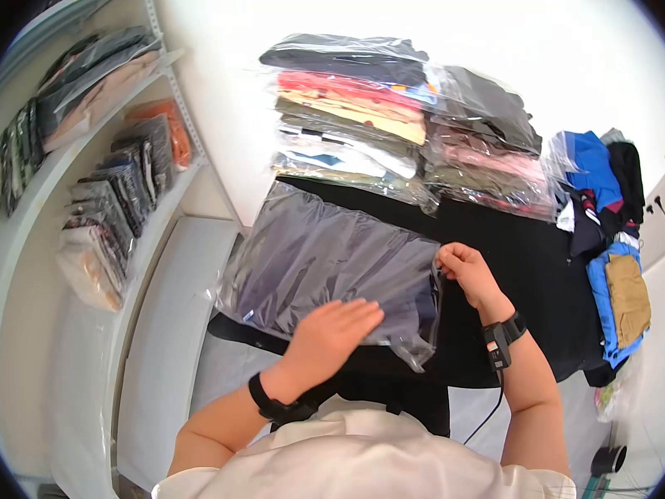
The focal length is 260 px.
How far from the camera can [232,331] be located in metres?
0.389

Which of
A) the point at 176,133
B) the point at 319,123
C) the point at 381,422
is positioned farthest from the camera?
the point at 176,133

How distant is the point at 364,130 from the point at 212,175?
843 mm

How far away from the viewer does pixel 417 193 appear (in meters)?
0.512

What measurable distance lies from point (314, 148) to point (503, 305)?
438 mm

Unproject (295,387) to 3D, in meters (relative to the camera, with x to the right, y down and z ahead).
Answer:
(-0.049, 0.177, 0.292)

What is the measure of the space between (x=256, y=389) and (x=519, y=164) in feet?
2.103

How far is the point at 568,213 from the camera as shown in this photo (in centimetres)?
50.5

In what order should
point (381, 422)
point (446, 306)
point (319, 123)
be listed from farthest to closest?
point (446, 306), point (319, 123), point (381, 422)

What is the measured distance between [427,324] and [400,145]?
336 millimetres

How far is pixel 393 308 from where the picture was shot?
0.343 meters

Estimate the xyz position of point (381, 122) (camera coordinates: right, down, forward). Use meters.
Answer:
(0.087, -0.230, 0.413)

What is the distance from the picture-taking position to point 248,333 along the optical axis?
0.382 metres

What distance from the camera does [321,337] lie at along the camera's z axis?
11.69 inches

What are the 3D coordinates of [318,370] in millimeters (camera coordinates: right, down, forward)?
(-17, 149, 291)

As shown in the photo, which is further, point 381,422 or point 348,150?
point 348,150

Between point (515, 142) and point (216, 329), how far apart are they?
664mm

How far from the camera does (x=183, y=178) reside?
0.757 m

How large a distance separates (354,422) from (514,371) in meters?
0.242

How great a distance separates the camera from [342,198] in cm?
58.9

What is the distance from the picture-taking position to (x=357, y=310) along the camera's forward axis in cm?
33.1
